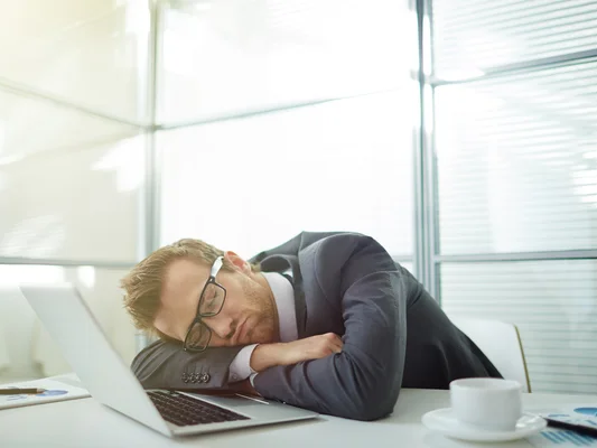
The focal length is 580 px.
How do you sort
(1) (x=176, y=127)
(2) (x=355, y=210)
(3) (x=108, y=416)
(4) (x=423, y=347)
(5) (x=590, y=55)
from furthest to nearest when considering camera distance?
(1) (x=176, y=127) → (2) (x=355, y=210) → (5) (x=590, y=55) → (4) (x=423, y=347) → (3) (x=108, y=416)

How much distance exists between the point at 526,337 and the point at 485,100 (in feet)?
4.15

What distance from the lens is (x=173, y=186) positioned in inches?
162

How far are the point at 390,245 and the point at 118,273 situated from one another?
6.11ft

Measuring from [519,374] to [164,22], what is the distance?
3583mm

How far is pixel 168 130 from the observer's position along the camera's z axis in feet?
13.6

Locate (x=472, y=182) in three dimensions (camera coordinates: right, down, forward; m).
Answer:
(0.93, -0.23, 3.09)

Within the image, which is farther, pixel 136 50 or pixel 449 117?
pixel 136 50

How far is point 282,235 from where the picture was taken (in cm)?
362

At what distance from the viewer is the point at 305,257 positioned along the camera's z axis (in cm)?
145

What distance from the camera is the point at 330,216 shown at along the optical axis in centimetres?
348

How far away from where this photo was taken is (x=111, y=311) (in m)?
3.83

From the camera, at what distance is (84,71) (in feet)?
12.1

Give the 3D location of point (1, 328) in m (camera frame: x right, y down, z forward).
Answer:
(-1.65, 0.58, 3.21)

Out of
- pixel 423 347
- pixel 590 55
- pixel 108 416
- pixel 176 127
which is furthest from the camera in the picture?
pixel 176 127

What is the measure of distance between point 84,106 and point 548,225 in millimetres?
2849

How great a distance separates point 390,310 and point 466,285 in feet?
6.66

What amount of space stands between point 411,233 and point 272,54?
4.93 ft

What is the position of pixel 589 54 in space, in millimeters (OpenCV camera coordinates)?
(1450, -845, 2863)

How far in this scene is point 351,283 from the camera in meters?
1.33

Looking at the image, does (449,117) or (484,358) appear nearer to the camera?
(484,358)

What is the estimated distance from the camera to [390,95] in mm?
3332
